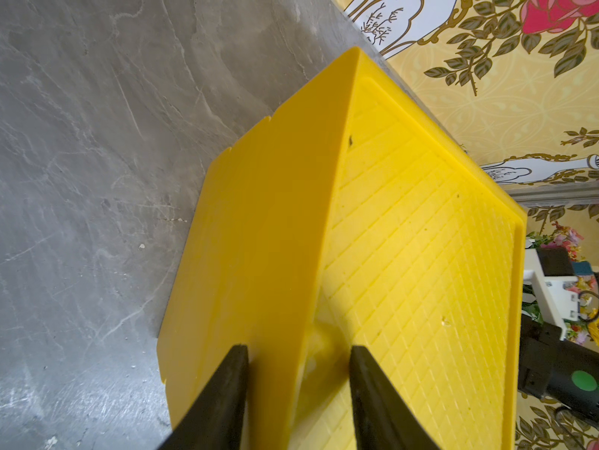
**Estimate the camera's range to the box at (419, 253). Measure in meters. Number only.**
0.13

**Is pixel (319, 189) nearer to the camera than pixel (78, 54), or the other way round?**
pixel (319, 189)

**How far is pixel (95, 42) from me, looking through this camera (meters)? Number only.**
0.22

**Say the depth of pixel (563, 41). Measure in meters. Number only.**
0.38

**Between pixel (474, 247) and the box at (419, 253), how far is it (meters)? Number only.**
0.06

**What distance separates pixel (437, 75) from the camera (meters)? Number only.**
0.49

**what is distance of pixel (474, 247) to the camera
Measure in meters. Number only.**
0.16

